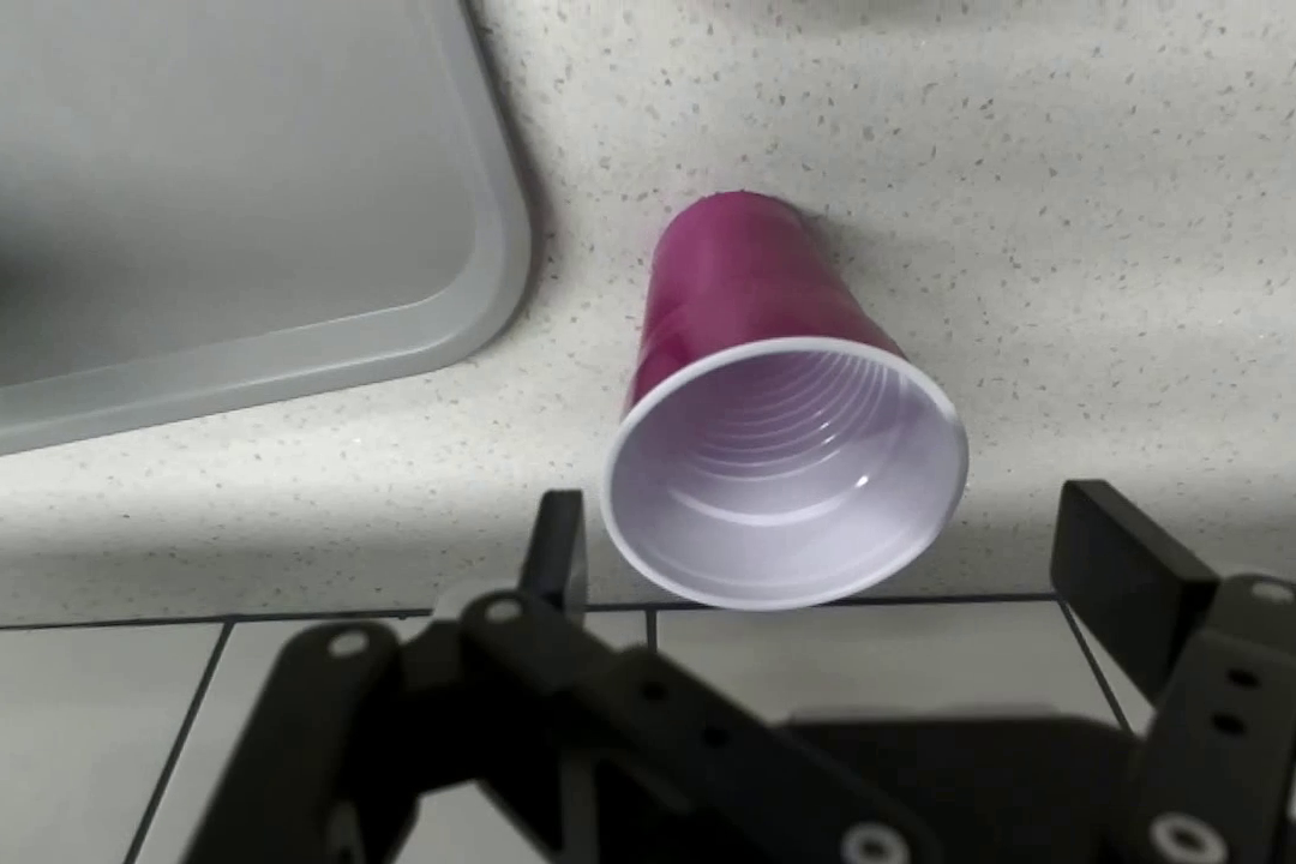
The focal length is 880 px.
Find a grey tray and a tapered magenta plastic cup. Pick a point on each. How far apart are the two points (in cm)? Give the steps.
Grey tray: pixel (219, 235), depth ≈ 29.5 cm
Tapered magenta plastic cup: pixel (789, 448), depth ≈ 27.3 cm
Difference in the image plane ≈ 20.2 cm
Depth difference = 29.5 - 27.3 = 2.2 cm
Straight-line distance = √(difference in the image plane² + depth difference²) = √(20.2² + 2.2²) = 20.3 cm
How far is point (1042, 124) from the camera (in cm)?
28.5
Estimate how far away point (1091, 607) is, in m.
0.148
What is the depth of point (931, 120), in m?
0.283
